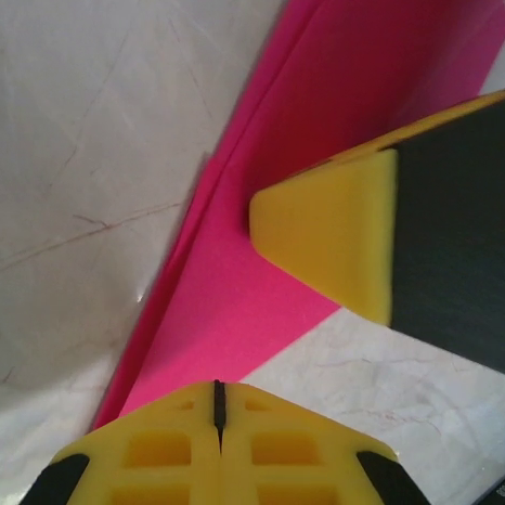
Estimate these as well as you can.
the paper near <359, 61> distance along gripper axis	6 cm
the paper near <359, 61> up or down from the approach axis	up
